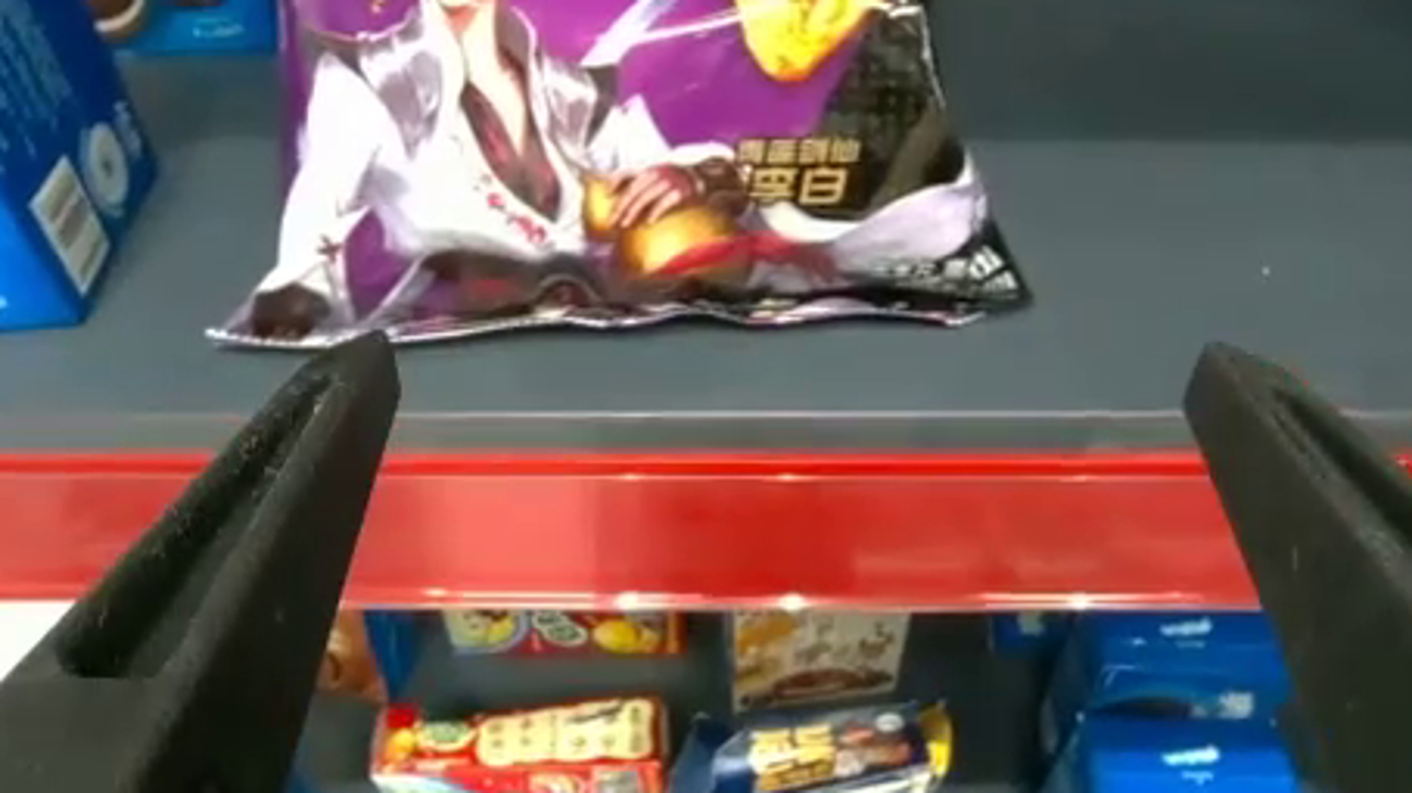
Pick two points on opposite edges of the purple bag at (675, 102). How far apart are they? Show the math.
Physical span ≈ 14.1 cm
Opposite edges: (290, 102), (940, 102)
Apparent span = 940 - 290 = 650 px
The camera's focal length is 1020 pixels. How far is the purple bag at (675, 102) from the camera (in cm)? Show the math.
Depth = focal length × physical span / apparent span = 1020 × 14.1 / 650 = 22.1 cm
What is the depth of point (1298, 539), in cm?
10.1
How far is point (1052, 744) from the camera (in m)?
0.55
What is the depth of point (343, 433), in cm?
10.8
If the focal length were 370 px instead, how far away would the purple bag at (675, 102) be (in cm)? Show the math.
Depth = focal length × physical span / apparent span = 370 × 14.1 / 650 = 8.0 cm
